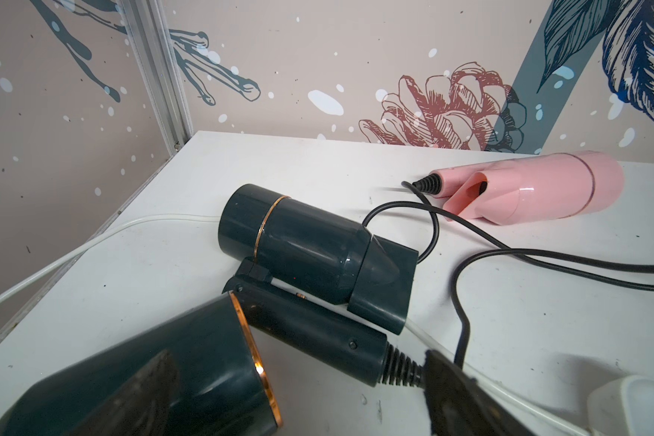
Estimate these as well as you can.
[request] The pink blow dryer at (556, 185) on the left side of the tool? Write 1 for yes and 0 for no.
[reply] 0
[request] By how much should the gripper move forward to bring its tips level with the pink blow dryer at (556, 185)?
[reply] 0.170 metres.
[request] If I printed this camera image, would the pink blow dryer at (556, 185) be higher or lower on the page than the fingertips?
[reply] Higher.
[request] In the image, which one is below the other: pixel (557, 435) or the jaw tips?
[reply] Pixel (557, 435).
